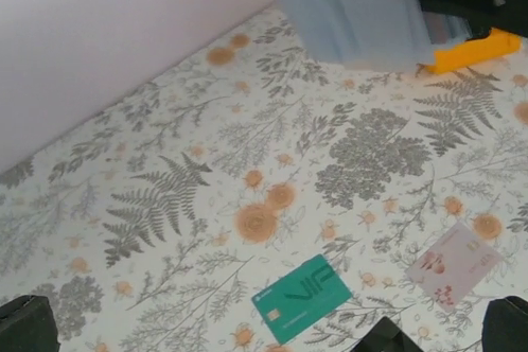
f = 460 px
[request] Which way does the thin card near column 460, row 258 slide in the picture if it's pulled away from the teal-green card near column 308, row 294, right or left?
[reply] Right
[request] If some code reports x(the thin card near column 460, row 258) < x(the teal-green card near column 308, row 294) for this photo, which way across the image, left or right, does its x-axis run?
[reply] Left
